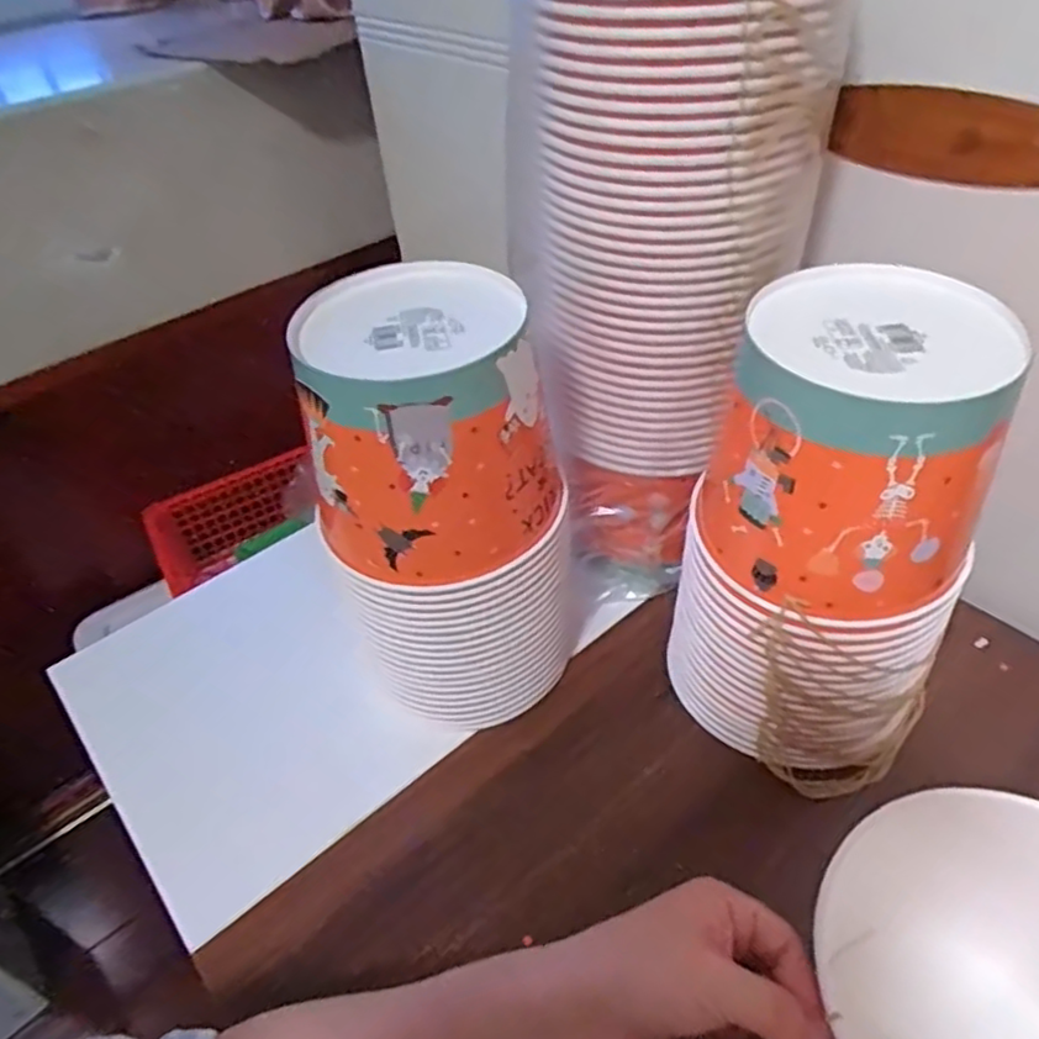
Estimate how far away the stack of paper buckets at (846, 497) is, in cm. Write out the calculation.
Edges: (936, 272), (786, 784)
Actual size: about 32.6 cm
Size in pixels = sqrt((936 - 786)^2 + (784 - 272)^2) = 534 px
Focal length: about 760 px
Distance from the camera = focal length * actual size / size in pixels = 760 * 32.6 / 534 = 46.4 cm
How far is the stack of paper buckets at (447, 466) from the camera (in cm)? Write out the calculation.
Edges: (390, 264), (488, 727)
Actual size: about 31.2 cm
Size in pixels = sqrt((488 - 390)^2 + (727 - 264)^2) = 473 px
Distance from the camera = focal length * actual size / size in pixels = 760 * 31.2 / 473 = 50.1 cm
